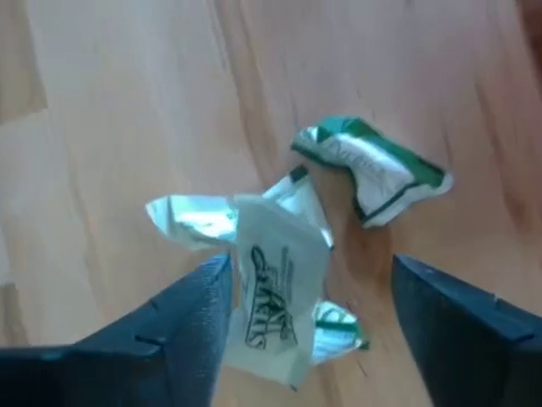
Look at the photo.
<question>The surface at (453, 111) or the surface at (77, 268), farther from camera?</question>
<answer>the surface at (77, 268)</answer>
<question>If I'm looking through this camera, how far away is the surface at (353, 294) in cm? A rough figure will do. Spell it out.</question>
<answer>thirteen centimetres</answer>
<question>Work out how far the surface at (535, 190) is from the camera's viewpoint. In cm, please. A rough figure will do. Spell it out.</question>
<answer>twelve centimetres</answer>
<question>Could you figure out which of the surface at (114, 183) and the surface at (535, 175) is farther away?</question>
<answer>the surface at (114, 183)</answer>
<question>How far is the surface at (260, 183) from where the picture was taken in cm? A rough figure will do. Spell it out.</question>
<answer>fourteen centimetres</answer>
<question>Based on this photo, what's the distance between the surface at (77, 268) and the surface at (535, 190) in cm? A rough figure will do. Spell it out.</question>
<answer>eighteen centimetres</answer>
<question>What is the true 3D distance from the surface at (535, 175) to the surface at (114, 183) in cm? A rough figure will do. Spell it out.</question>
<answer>fifteen centimetres</answer>
